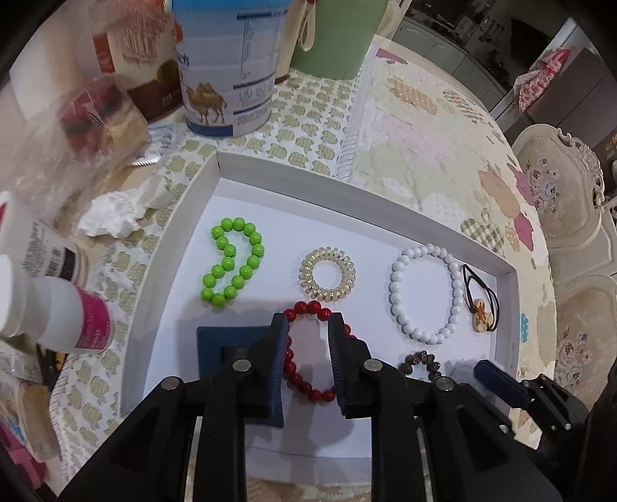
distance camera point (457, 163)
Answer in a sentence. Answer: It's about 0.282m away.
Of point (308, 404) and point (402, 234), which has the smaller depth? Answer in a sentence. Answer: It's point (308, 404).
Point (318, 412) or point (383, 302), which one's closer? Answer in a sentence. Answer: Point (318, 412) is nearer the lens.
